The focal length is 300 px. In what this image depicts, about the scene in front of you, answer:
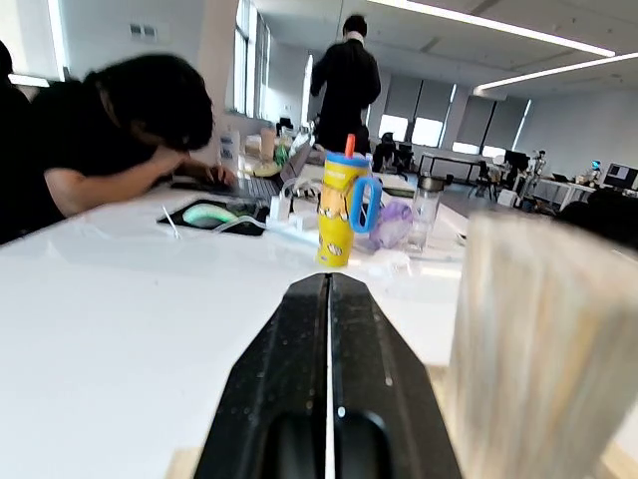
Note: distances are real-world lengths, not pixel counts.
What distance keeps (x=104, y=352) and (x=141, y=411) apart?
9.6 cm

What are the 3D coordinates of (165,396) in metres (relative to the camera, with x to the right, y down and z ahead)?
(-0.148, 0.126, 0.280)

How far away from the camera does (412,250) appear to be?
0.782 m

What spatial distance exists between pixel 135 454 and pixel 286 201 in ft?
2.013

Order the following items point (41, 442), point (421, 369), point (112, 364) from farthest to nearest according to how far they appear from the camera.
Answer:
point (112, 364), point (41, 442), point (421, 369)

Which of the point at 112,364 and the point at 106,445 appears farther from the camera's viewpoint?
the point at 112,364

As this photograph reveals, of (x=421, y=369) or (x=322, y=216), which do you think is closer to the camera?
(x=421, y=369)

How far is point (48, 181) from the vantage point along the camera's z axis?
0.734 metres

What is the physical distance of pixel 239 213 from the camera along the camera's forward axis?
2.724ft

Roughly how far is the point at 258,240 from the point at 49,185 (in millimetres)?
543

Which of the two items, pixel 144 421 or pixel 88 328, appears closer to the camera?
pixel 144 421

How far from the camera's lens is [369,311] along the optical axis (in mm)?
69

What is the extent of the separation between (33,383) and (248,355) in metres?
0.336

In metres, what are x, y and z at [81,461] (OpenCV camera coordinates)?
(-0.179, 0.147, 0.218)

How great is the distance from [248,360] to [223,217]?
732 mm

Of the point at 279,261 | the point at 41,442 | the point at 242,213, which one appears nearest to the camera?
the point at 41,442

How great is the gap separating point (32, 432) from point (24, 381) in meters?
0.064

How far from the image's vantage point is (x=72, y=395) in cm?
26.6

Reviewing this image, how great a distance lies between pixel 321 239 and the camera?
0.623m

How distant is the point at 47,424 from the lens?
0.238 metres

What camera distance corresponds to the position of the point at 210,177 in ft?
3.647

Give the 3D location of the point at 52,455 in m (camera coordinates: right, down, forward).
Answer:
(-0.202, 0.144, 0.218)

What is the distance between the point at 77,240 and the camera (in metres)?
0.546
